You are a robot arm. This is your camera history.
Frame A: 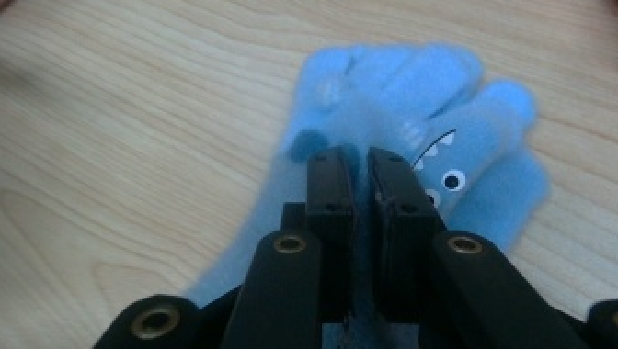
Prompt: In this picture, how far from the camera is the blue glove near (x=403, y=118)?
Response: 120 mm.

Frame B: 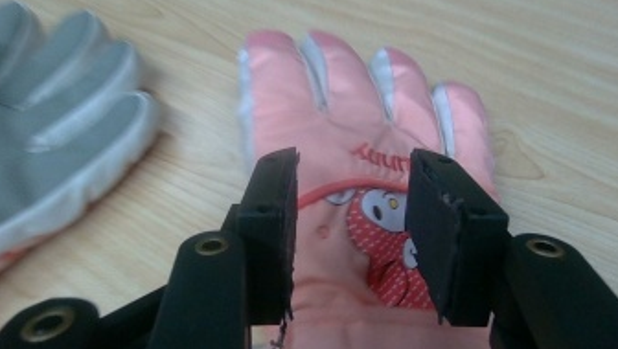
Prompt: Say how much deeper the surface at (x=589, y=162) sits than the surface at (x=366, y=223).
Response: Estimated 52 mm.

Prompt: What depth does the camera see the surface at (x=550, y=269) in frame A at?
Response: About 120 mm.

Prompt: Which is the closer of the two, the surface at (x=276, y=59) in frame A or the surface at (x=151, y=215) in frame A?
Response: Closer: the surface at (x=151, y=215) in frame A

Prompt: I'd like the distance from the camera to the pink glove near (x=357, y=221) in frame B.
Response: Maybe 128 mm.

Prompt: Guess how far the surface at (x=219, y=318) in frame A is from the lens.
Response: 64 mm, roughly.

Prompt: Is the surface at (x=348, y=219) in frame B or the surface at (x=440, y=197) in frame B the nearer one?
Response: The closer one is the surface at (x=440, y=197) in frame B.

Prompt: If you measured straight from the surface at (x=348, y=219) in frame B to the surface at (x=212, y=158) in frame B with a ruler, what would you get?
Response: About 93 mm.

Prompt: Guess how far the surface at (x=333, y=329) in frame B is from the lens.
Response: I'd say 110 mm.

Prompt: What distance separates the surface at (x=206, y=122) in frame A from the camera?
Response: Close to 162 mm.

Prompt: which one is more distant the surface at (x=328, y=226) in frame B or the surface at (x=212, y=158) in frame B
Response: The surface at (x=212, y=158) in frame B is further away.

